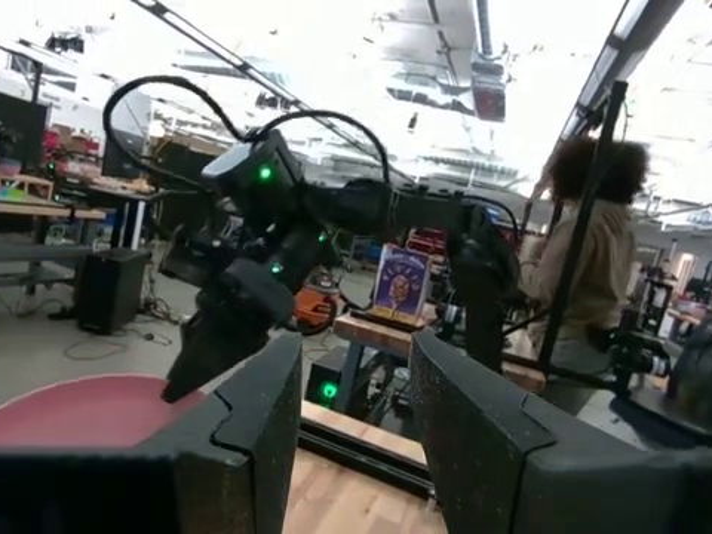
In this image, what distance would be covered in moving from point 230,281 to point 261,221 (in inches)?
3.14

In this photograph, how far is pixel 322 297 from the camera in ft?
16.717

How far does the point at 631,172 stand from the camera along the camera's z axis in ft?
5.612

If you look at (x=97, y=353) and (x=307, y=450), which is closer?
(x=307, y=450)

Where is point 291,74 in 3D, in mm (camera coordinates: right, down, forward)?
(-790, -2321, 5766)

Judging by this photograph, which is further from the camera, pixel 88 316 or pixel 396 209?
pixel 88 316

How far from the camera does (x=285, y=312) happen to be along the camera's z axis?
1.247ft

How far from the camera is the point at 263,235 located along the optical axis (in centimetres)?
42.4

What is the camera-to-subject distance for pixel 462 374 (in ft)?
0.274

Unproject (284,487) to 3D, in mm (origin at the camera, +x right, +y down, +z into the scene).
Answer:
(-12, 37, 79)

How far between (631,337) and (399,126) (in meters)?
4.389

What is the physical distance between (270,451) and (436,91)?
19.508 feet

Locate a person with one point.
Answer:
(583, 254)

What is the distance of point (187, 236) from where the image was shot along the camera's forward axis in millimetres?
389

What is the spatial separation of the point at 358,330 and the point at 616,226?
3.277 ft

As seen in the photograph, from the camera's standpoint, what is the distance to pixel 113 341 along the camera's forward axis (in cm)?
334.6

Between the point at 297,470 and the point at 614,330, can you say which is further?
the point at 614,330

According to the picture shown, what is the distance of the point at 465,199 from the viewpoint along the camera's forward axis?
1.828 ft
